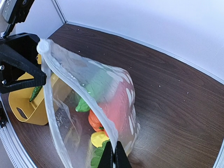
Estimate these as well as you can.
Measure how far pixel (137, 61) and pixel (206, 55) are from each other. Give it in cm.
About 29.6 cm, straight-line.

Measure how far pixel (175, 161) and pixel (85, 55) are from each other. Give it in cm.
About 56.6 cm, straight-line.

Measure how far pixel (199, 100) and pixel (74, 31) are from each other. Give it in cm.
About 75.9 cm, straight-line.

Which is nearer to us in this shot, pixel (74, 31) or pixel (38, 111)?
Pixel (38, 111) sits closer.

